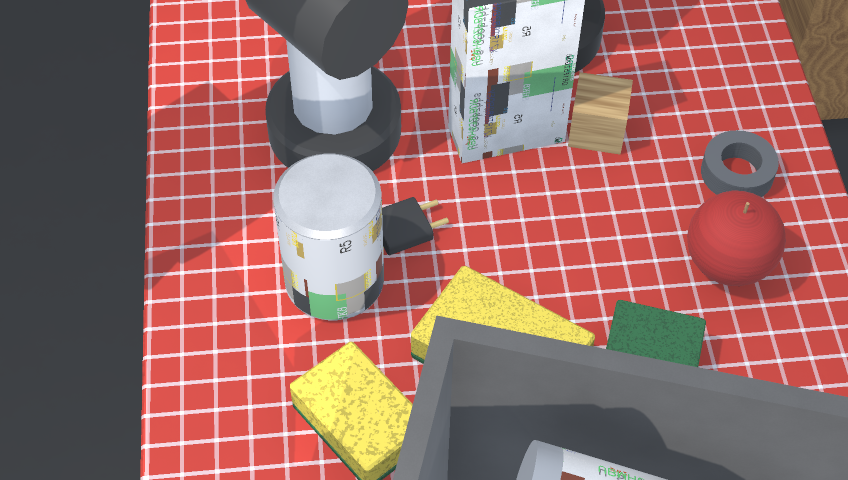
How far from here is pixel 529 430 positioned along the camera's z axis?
2.610 feet

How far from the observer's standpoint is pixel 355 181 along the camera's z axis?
3.060 ft

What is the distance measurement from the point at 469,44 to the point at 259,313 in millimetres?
249

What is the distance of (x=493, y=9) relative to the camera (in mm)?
949

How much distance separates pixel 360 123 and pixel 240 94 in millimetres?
125

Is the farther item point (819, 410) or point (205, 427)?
point (205, 427)

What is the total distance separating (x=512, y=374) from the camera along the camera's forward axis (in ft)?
2.455

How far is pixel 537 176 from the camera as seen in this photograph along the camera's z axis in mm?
1076

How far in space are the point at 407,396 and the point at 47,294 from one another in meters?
1.025

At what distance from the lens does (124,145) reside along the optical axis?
200.6cm

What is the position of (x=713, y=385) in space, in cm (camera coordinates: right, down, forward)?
(15.3, 7.7, 71.6)

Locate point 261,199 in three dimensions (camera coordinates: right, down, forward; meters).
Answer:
(-0.127, -0.032, 1.061)

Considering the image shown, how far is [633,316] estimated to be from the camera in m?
0.967

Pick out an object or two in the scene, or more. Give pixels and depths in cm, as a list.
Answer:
- plug (407,225): 102.9 cm
- can (330,235): 90.9 cm

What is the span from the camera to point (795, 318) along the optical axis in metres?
1.001

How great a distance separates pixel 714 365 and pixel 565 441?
0.222 metres

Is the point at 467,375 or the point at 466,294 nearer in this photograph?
the point at 467,375

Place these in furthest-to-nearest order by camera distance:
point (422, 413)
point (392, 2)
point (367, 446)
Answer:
point (392, 2)
point (367, 446)
point (422, 413)
